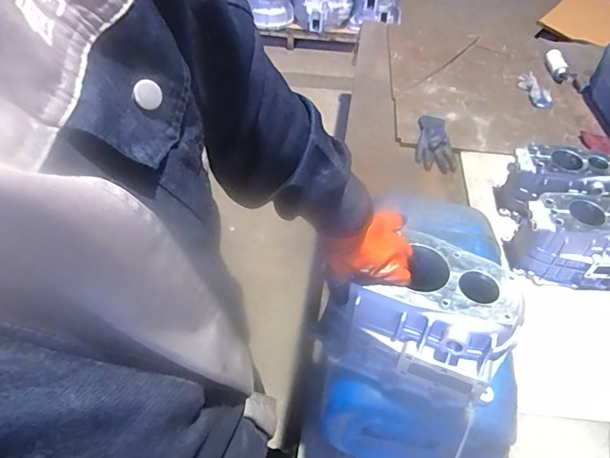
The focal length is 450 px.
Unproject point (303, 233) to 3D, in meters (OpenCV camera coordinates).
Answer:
(-0.004, 0.018, 1.602)

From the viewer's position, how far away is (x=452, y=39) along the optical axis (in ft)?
6.155

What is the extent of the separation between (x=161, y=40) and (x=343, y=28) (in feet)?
8.320

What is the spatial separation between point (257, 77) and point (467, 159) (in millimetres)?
1116

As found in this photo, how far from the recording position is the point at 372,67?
1708mm

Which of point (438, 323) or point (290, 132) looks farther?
point (438, 323)

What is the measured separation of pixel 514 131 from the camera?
4.522ft

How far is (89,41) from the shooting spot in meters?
0.197

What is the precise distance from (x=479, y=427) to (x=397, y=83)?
126.1 centimetres

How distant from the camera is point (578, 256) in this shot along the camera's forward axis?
3.120ft

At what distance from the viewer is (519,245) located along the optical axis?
1004 millimetres

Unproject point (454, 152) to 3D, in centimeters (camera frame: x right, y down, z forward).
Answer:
(45.7, -23.2, 135.2)

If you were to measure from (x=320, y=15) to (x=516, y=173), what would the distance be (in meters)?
1.755

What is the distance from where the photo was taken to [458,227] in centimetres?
85.9

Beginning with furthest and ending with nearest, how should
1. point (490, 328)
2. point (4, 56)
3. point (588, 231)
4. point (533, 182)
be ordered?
1. point (533, 182)
2. point (588, 231)
3. point (490, 328)
4. point (4, 56)

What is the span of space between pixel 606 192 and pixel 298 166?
957 mm

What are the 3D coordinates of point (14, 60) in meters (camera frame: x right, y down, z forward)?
(-0.100, -0.058, 0.162)

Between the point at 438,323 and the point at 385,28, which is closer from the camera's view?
the point at 438,323

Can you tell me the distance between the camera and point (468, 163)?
1.324 m

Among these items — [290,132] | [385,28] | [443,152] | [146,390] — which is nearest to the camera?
[146,390]

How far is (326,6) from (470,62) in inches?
42.95

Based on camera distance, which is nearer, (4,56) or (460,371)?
(4,56)

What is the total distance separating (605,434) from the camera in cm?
78.6
